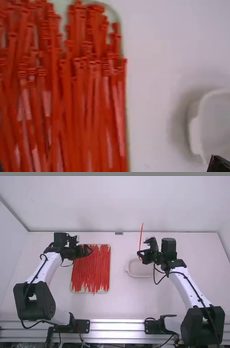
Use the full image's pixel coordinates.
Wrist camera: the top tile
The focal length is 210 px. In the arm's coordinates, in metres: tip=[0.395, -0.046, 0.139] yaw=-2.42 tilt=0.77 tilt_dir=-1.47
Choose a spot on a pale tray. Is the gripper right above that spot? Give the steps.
Pale tray: pixel (60, 4)
Spot straight below the gripper: (36, 142)
Gap right in the picture ≈ 0.022 m
Gap up in the picture ≈ 0.174 m
Picture right, in the arm's axes = (cos(yaw), sin(yaw)) = (cos(-2.42), sin(-2.42)) = (-0.751, -0.661)
Picture up, in the arm's axes = (-sin(yaw), cos(yaw)) = (0.661, -0.751)
Move = gap right · picture right + gap up · picture up = 0.022 · (-0.751, -0.661) + 0.174 · (0.661, -0.751) = (0.098, -0.145) m
New position = tip + move = (0.395, -0.046) + (0.098, -0.145) = (0.493, -0.191) m
Distance to move = √(0.098² + (-0.145)²) = 0.175 m
Lined up (within 0.02 m)? 0.175 ≥ 0.02, so no
